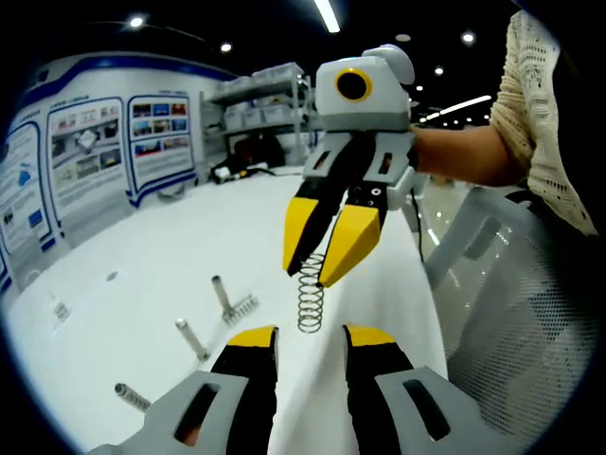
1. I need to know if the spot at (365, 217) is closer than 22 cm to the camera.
Yes
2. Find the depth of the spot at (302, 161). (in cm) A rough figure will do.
231 cm
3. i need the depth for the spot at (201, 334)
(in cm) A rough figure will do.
20 cm
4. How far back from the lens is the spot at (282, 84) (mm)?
1990 mm
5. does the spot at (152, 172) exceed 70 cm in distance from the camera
Yes
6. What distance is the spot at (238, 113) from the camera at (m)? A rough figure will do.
2.26 m
